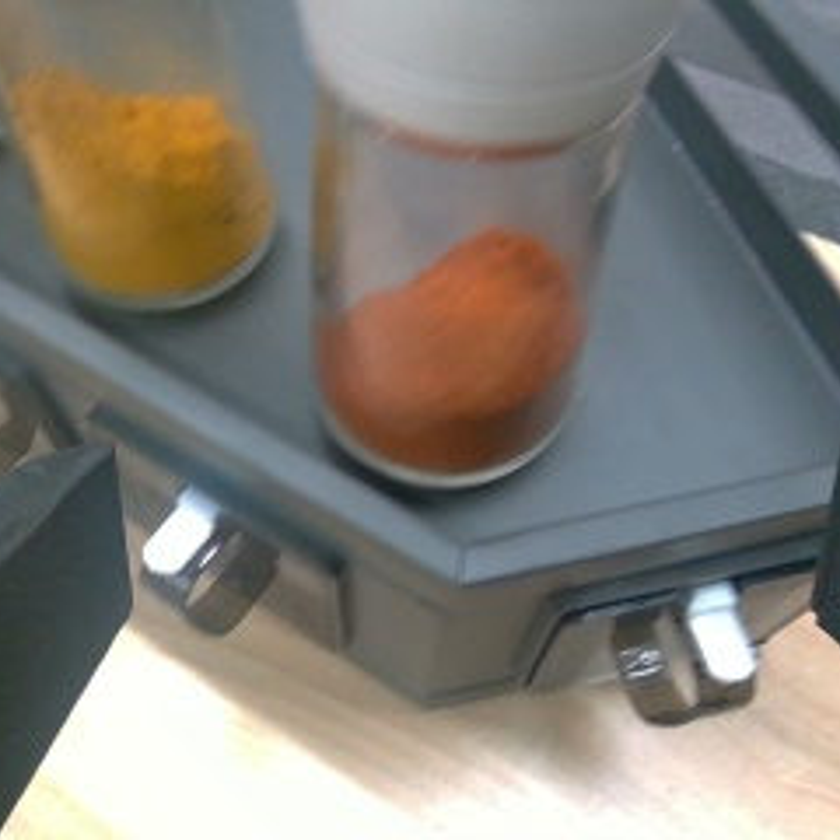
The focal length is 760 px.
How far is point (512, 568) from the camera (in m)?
0.15
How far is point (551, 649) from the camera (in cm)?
18.5
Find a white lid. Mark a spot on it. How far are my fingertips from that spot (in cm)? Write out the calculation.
Where the fingertips would meet: at (464, 465), depth ≈ 11.2 cm
White lid: at (481, 71), depth ≈ 9.8 cm
Forward = object depth − fingertip depth = 9.8 − 11.2 = -1.4 cm
Right of the fingertips ≈ 0.1 cm
Down from the fingertips ≈ -5.2 cm
Straight-line distance = √(forward² + right² + down²) = √((-1.4)² + 0.1² + (-5.2)²) = 5.4 cm
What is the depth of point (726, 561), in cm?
17.4
